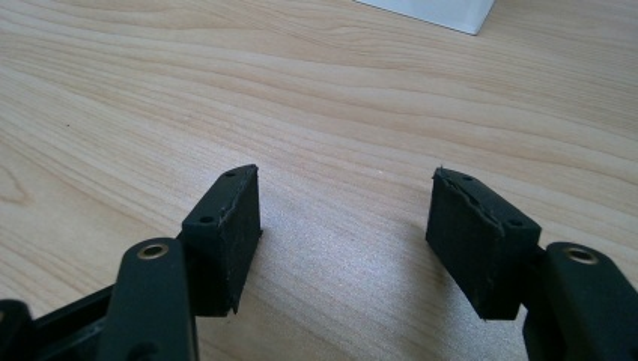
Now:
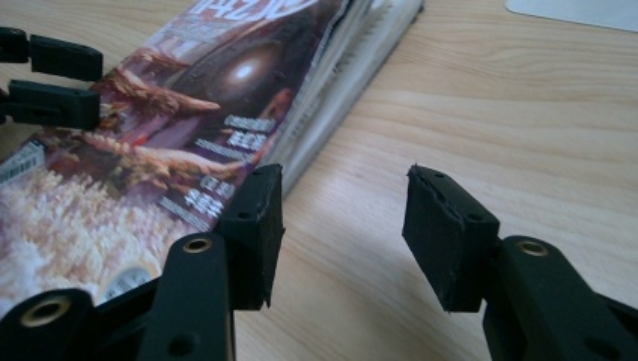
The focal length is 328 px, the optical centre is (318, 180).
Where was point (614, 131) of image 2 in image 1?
[421, 95]
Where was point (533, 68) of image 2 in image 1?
[366, 45]
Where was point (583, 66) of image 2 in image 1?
[403, 47]
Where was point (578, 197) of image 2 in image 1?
[388, 143]
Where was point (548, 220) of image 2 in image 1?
[361, 161]
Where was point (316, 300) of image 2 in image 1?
[114, 245]
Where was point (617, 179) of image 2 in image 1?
[419, 130]
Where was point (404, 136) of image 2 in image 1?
[242, 91]
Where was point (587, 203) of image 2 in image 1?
[394, 148]
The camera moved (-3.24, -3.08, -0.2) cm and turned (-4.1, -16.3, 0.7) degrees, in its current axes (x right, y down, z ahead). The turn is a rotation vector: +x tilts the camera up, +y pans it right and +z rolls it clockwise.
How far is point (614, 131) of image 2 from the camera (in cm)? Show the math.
Match in image 1: (421, 95)
Lens distortion: small
With the camera's turn undone = (421, 95) rotated by (4.1, 16.3, -0.7) degrees = (540, 52)
Parallax in y = 52 - 131 = -79 px
Pixels from centre = 52 - 180 = -128 px
Depth = (focal length * move down - pixels from centre * move ahead) / parallax = (328 * (-3.08) - (-128) * (-0.2)) / (-79) = (-1010.24 - 25.6) / (-79) = -1035.84 / (-79) = 13.1 cm
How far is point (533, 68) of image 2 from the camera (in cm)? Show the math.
Match in image 1: (366, 45)
Lens distortion: small
With the camera's turn undone = (366, 45) rotated by (4.1, 16.3, -0.7) degrees = (470, 2)
Parallax in y = 2 - 68 = -66 px
Pixels from centre = 2 - 180 = -178 px
Depth = (focal length * move down - pixels from centre * move ahead) / parallax = (328 * (-3.08) - (-178) * (-0.2)) / (-66) = (-1010.24 - 35.6) / (-66) = -1045.84 / (-66) = 15.8 cm
